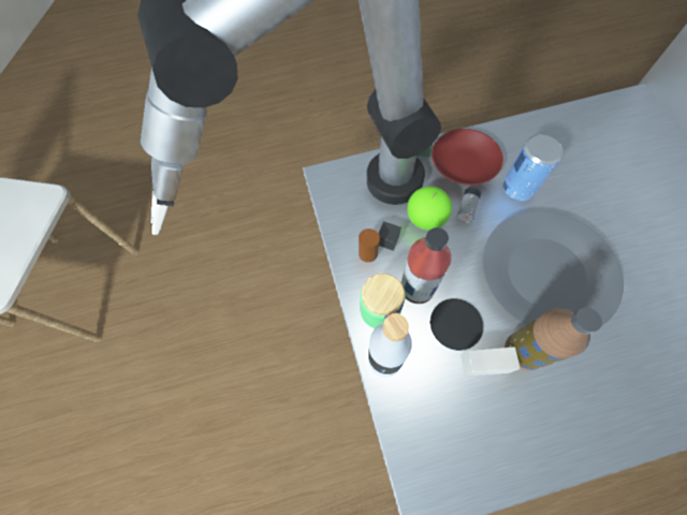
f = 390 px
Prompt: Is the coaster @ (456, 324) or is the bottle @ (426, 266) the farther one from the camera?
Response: The coaster, it's more distant.

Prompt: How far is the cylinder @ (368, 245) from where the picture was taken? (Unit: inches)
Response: Around 26.6 in.

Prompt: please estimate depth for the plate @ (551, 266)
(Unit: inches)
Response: Roughly 28.0 in.

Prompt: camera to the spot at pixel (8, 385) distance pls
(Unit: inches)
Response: Roughly 57.4 in.

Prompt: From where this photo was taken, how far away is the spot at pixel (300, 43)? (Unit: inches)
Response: Roughly 85.5 in from the viewpoint.

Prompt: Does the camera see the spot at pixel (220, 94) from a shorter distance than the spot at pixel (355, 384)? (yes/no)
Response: Yes

